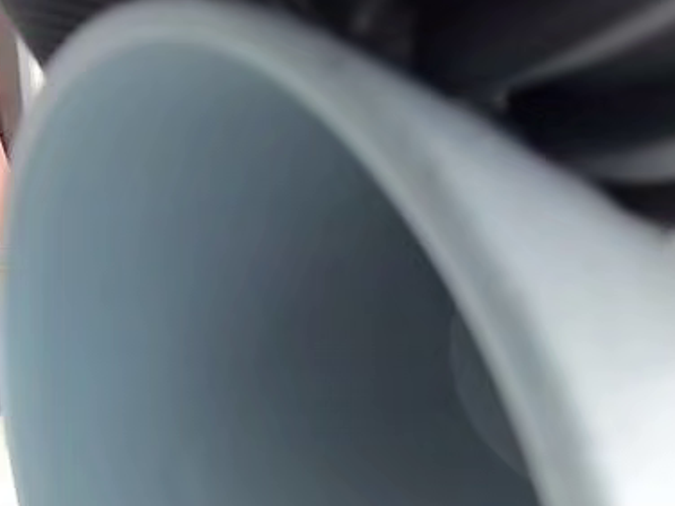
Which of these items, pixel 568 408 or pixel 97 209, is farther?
pixel 97 209

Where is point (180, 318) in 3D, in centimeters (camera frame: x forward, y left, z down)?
(11.0, 3.2, 1.3)

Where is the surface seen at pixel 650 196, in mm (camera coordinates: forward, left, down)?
(68, -38, -7)

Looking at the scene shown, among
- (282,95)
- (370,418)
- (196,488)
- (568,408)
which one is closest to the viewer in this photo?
(568,408)

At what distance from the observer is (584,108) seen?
6.4 centimetres

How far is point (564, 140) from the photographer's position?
0.217ft

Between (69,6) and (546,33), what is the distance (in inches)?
2.33

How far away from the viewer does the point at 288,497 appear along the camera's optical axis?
11.6 centimetres

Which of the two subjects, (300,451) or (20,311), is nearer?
(20,311)

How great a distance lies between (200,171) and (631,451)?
0.076m

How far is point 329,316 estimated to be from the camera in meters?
0.128

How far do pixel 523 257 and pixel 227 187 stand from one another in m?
0.064

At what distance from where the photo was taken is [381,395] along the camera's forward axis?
0.137m

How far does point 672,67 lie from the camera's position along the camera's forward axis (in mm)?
61

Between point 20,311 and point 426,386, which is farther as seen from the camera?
point 426,386

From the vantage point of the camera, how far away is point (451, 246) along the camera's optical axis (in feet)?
0.158

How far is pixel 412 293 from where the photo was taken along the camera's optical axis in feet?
0.456

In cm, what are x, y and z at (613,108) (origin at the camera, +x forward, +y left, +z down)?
(6.3, -3.1, -1.6)

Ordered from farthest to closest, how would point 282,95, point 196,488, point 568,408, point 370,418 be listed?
point 370,418, point 196,488, point 282,95, point 568,408

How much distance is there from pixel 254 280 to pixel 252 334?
12mm

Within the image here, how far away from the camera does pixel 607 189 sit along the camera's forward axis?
68 mm

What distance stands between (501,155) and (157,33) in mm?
42

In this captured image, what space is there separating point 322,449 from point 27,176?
0.269 ft
